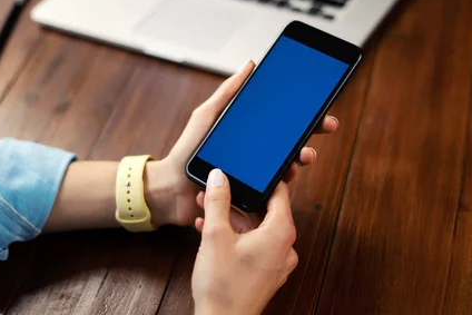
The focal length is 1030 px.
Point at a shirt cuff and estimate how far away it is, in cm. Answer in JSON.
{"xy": [8, 198], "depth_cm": 79.4}
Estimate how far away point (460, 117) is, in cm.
89.2
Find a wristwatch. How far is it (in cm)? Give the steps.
Pixel: (133, 195)
Edges: (130, 156), (135, 230)
Span in the image = sqrt((135 - 130)**2 + (230 - 156)**2) = 74 px
Physical span ~ 5.9 cm
Depth = focal length * physical span / span in the image = 1030 * 5.9 / 74 = 82.1 cm
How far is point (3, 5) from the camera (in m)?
1.029
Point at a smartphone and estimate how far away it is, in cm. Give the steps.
Pixel: (275, 112)
Edges: (204, 186), (333, 37)
Span in the image = sqrt((333 - 204)**2 + (186 - 37)**2) = 197 px
Physical span ~ 15.2 cm
Depth = focal length * physical span / span in the image = 1030 * 15.2 / 197 = 79.5 cm
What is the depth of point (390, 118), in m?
0.895
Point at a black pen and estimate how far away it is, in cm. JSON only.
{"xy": [8, 27], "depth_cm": 99.5}
